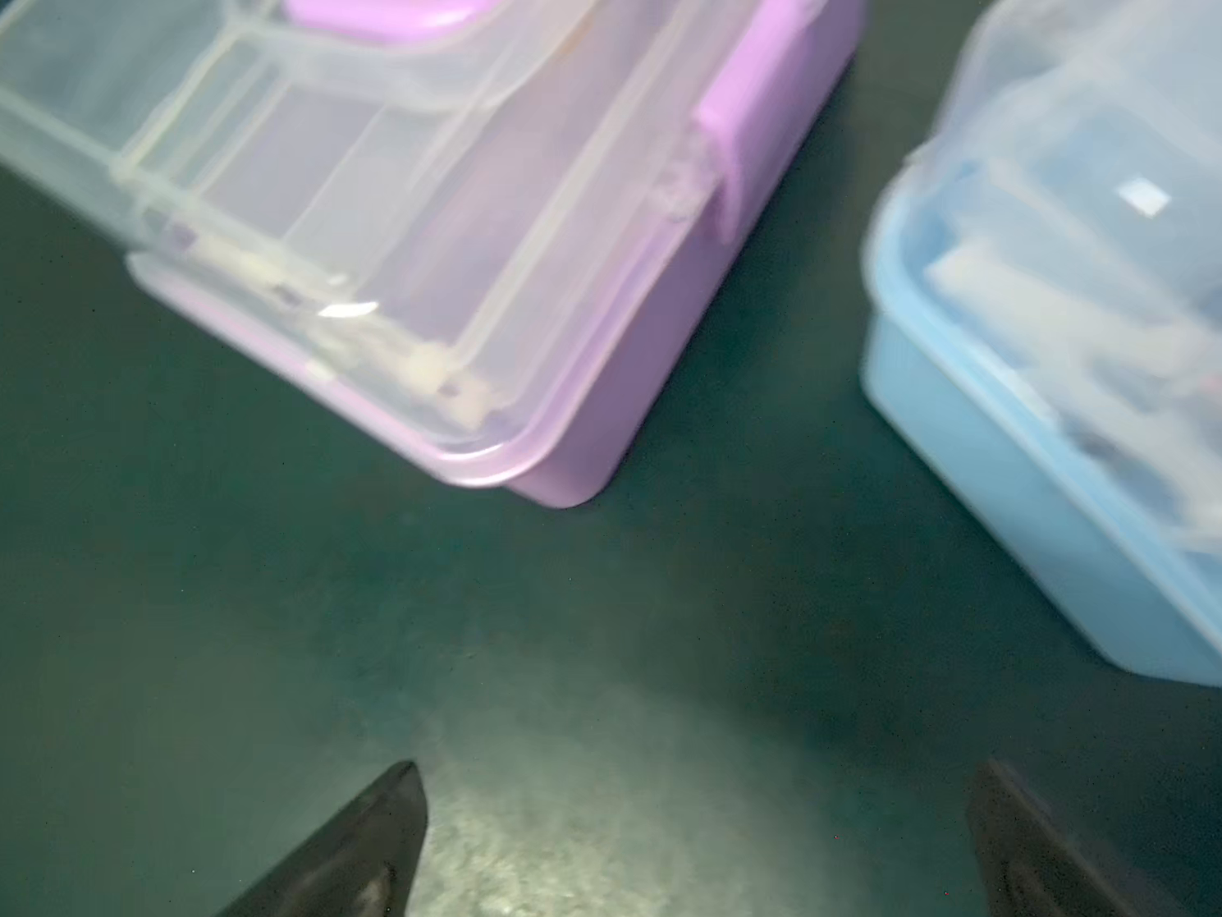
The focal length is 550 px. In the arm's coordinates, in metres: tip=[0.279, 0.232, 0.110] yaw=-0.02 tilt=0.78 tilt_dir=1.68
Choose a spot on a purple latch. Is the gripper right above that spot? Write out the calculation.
Purple latch: pixel (739, 162)
Where the gripper would land: (714, 740)
Offset right in the image: about 0.014 m
Offset up in the image: about 0.157 m
Image right, in the arm's axes = (cos(yaw), sin(yaw)) = (cos(-0.02), sin(-0.02)) = (1.000, -0.020)
Image up, in the arm's axes = (-sin(yaw), cos(yaw)) = (0.020, 1.000)
Move = offset right * image right + offset up * image up = 0.014 * (1.000, -0.020) + 0.157 * (0.020, 1.000) = (0.017, 0.157) m
New position = tip + move = (0.279, 0.232) + (0.017, 0.157) = (0.296, 0.389) m
Distance to move = sqrt(0.017^2 + 0.157^2) = 0.158 m
Lined up (within 0.02 m)? 0.158 >= 0.02, so no
